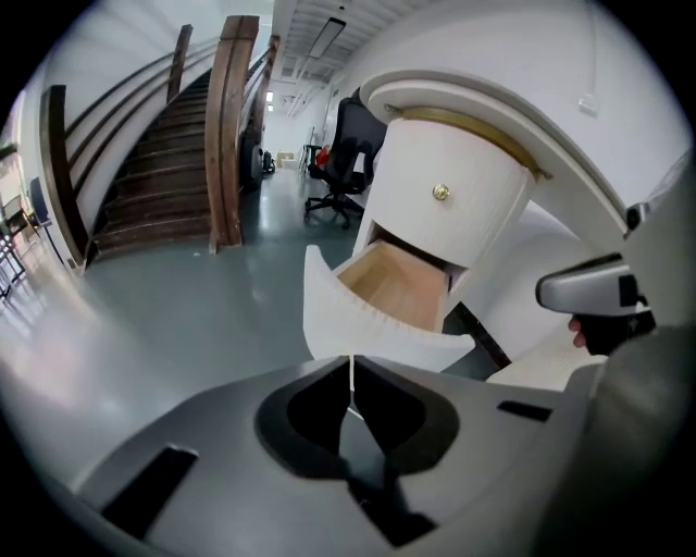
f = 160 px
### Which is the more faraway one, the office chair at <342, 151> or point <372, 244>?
office chair at <342, 151>

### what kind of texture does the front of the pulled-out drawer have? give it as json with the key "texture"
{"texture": "ribbed"}

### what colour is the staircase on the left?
dark brown

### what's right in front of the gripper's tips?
the front of an open drawer

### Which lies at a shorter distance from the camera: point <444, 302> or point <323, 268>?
point <323, 268>

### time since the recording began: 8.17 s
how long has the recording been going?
it's been going for 8.17 s.

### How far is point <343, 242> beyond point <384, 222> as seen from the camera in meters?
0.924

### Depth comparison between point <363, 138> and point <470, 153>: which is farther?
point <363, 138>

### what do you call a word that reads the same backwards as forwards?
a palindrome

